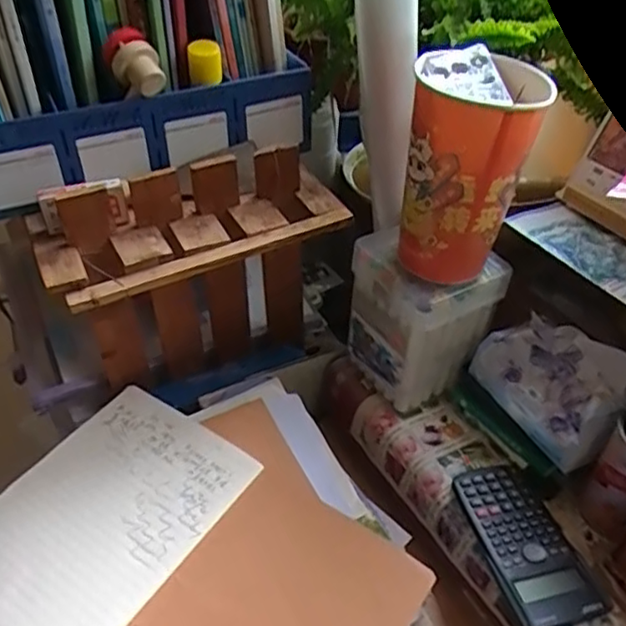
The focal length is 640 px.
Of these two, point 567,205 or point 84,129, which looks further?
point 567,205

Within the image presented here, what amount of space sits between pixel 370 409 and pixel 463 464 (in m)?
0.12

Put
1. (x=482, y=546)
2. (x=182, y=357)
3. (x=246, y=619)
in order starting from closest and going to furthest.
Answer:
(x=246, y=619)
(x=482, y=546)
(x=182, y=357)

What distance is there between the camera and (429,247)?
575 mm

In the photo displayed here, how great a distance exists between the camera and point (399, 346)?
2.084ft

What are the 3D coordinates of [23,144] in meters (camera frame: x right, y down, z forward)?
(-0.251, -0.146, 0.559)

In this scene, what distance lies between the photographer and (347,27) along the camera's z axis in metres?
0.69

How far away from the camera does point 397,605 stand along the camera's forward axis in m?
0.51

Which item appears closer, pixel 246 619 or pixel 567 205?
pixel 246 619

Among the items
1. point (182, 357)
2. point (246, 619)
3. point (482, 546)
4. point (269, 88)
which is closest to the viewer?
point (246, 619)

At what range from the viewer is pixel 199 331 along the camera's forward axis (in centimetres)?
71.7

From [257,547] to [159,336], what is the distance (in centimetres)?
25.2

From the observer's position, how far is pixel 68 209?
0.54 meters

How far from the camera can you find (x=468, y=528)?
0.59 metres

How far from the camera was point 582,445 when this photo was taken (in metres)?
0.57

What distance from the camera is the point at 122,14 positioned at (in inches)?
23.18

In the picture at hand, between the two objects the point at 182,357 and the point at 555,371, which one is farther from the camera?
the point at 182,357

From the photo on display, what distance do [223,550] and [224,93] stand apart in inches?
16.15

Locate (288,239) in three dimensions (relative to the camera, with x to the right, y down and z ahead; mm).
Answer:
(-22, -66, 580)

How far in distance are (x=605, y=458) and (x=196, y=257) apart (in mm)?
397

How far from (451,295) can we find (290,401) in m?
0.20

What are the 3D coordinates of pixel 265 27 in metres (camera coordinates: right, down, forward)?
(-0.046, -0.271, 0.611)
